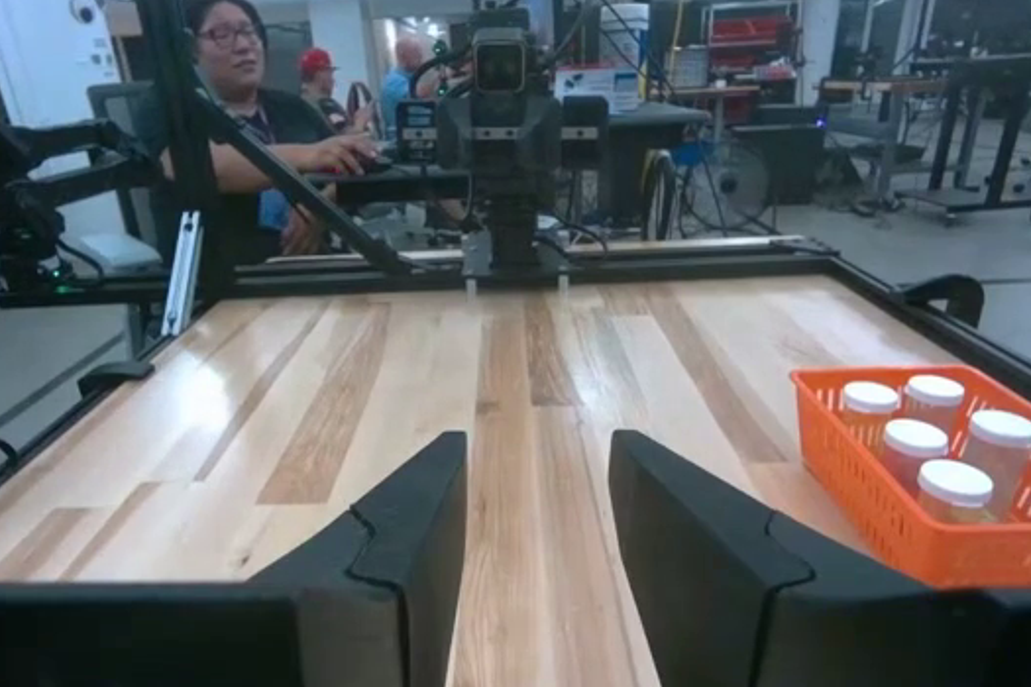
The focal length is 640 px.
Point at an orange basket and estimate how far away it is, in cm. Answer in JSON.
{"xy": [1020, 554], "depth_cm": 26.8}
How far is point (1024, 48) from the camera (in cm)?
328.0
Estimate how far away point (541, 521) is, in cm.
36.9
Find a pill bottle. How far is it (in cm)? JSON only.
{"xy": [955, 487], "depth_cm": 28.0}
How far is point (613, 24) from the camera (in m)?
1.486
